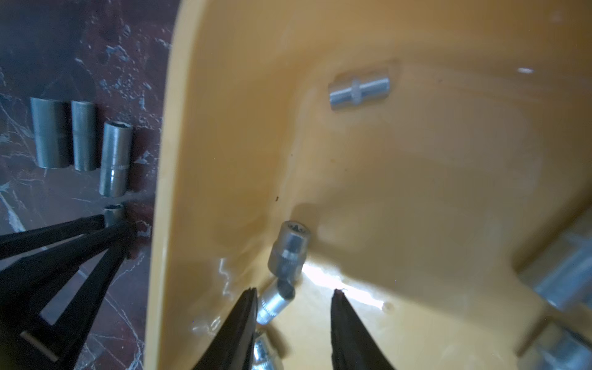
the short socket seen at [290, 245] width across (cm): 1.8
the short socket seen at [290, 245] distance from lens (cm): 10.2
